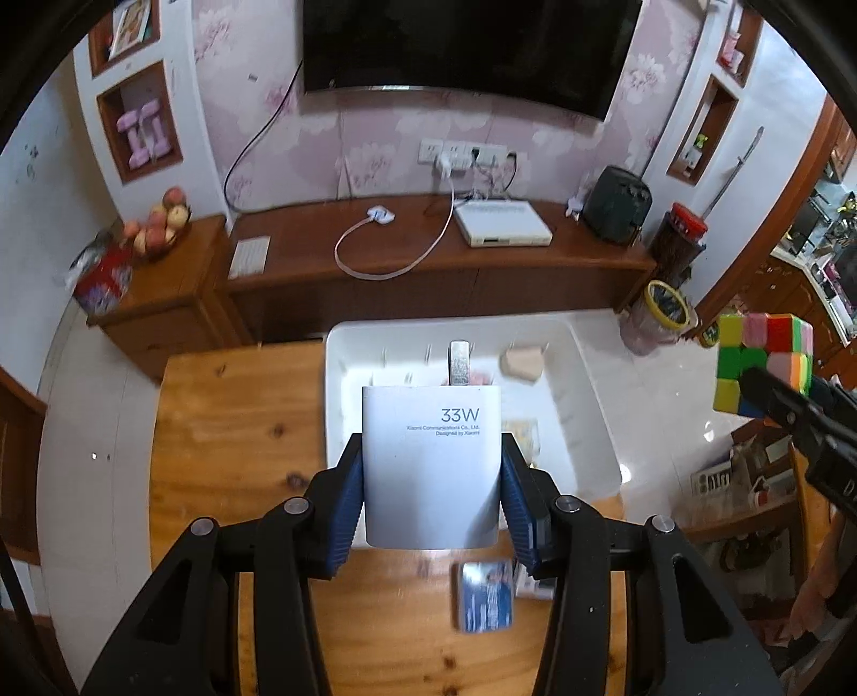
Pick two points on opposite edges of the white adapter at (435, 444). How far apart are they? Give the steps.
Real size: about 4.1 cm
Edges: (362, 446), (500, 444)
Apparent size = sqrt((500 - 362)^2 + (446 - 444)^2) = 138 px
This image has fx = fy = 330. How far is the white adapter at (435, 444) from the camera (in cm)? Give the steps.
Distance from the camera = focal length * real size / apparent size = 330 * 4.1 / 138 = 9.8 cm
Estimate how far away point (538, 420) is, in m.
0.421
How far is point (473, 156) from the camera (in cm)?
104.4
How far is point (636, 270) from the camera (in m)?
1.181
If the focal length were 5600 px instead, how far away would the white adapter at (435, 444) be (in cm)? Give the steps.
Distance from the camera = focal length * real size / apparent size = 5600 * 4.1 / 138 = 166.4 cm
